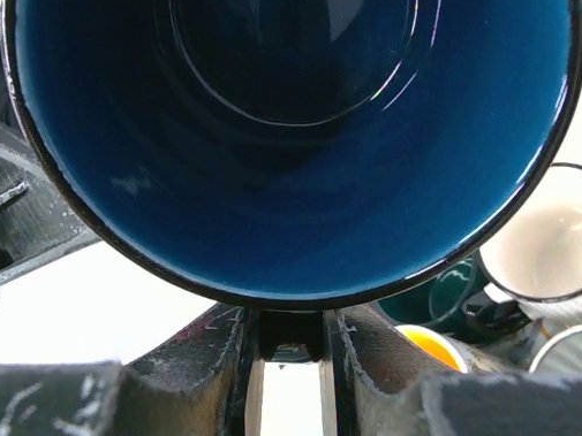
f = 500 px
The spot at (390, 157) lies at roughly 126 mm from the camera.
In camera coordinates, the spot at (379, 223) has a depth of 111 mm.
The camera sees the spot at (220, 145) at a depth of 133 mm.
